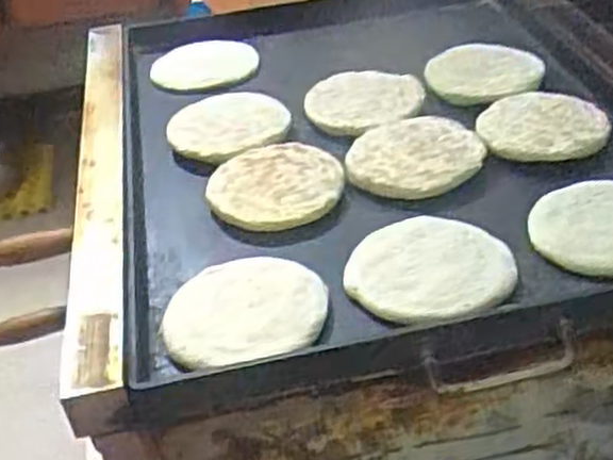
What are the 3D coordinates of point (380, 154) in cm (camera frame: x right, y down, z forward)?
(7.0, -7.1, 78.7)

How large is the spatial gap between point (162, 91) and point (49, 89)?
1232mm

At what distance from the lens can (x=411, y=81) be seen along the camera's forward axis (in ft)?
2.970

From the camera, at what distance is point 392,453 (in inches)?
25.25

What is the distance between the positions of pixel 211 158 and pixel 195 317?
239 mm

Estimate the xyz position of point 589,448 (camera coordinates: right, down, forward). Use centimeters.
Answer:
(23.5, 18.2, 69.1)

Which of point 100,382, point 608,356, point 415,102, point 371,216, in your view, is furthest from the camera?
point 415,102

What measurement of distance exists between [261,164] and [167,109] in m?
0.207

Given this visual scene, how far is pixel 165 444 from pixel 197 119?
1.312 ft

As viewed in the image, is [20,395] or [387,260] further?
[20,395]

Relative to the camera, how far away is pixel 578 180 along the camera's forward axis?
0.735 metres

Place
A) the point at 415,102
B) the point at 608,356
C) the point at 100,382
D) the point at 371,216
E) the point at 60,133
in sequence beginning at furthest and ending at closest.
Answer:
the point at 60,133 > the point at 415,102 > the point at 371,216 > the point at 608,356 > the point at 100,382

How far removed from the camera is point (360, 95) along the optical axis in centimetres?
87.9

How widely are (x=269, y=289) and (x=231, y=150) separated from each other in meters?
0.232

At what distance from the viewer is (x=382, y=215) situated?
73.3 centimetres

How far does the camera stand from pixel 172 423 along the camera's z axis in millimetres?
579

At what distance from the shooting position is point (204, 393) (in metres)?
0.569

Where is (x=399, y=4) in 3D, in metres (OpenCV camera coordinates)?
(0.119, -0.287, 1.062)

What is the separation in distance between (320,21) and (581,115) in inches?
15.62

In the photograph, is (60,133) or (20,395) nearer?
(60,133)

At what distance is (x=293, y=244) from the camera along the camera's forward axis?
719 millimetres

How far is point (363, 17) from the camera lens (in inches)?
41.90

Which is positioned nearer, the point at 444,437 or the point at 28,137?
the point at 444,437
